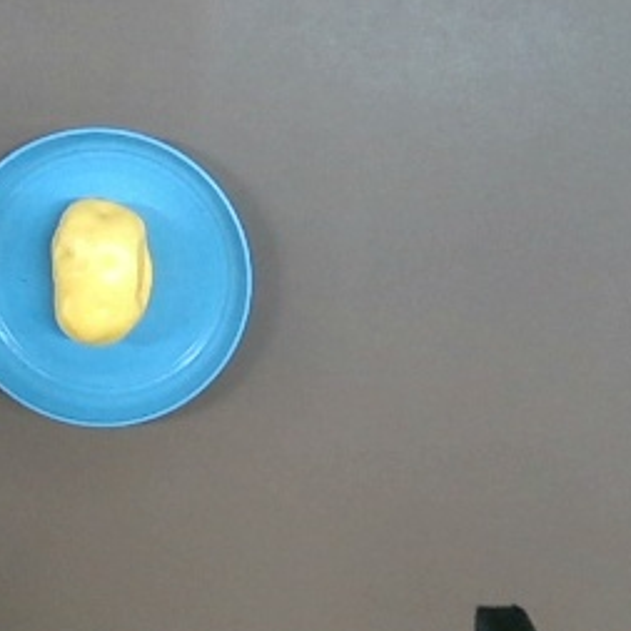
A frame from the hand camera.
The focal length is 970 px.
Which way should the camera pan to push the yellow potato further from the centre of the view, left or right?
Right
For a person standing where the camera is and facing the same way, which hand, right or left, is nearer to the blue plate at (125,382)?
Left
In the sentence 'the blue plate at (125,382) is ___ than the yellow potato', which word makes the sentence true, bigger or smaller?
Bigger
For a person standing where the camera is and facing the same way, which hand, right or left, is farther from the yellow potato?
Right
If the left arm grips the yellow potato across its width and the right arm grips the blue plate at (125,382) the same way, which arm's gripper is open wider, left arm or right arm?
Right arm
